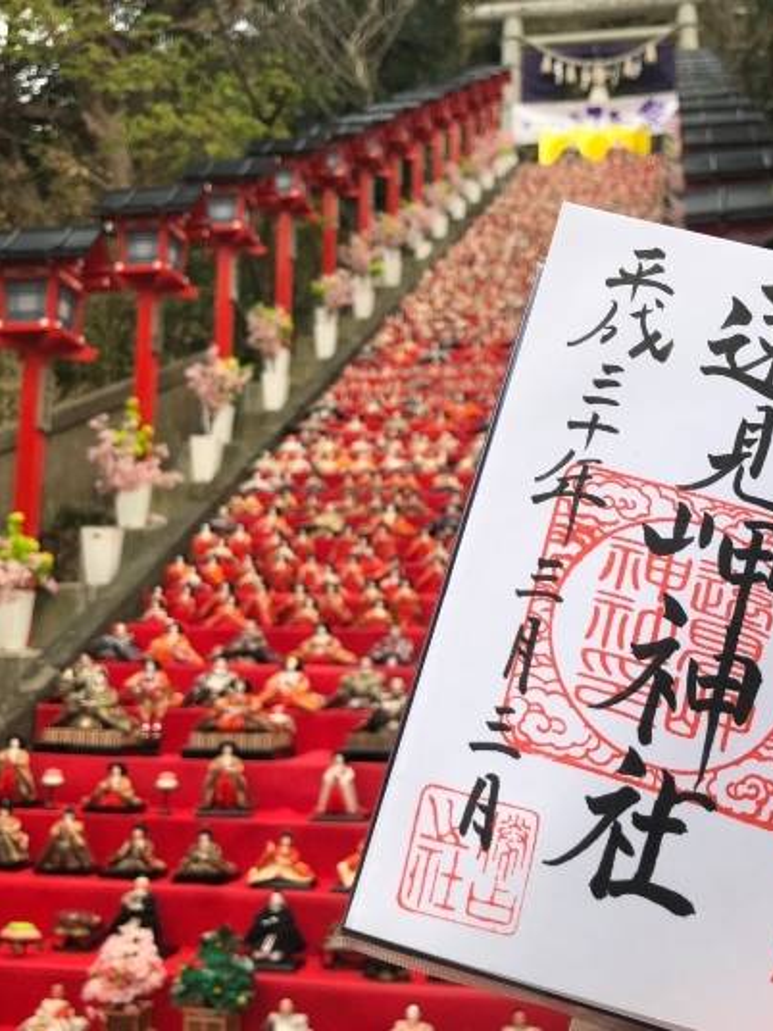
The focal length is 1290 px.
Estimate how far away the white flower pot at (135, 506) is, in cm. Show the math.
Opposite edges: (140, 484), (140, 529)
Real size ≈ 29.8 cm
Size in pixels = 529 − 484 = 45 px
Depth = focal length × real size ÷ size in pixels = 1290 × 29.8 ÷ 45 = 854.3 cm
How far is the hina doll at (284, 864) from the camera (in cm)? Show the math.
Opposite edges: (245, 877), (315, 877)
Real size ≈ 26.4 cm
Size in pixels = 315 − 245 = 70 px
Depth = focal length × real size ÷ size in pixels = 1290 × 26.4 ÷ 70 = 486.5 cm
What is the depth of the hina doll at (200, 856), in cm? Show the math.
Opposite edges: (174, 872), (236, 872)
Real size ≈ 23.6 cm
Size in pixels = 236 − 174 = 62 px
Depth = focal length × real size ÷ size in pixels = 1290 × 23.6 ÷ 62 = 491.0 cm
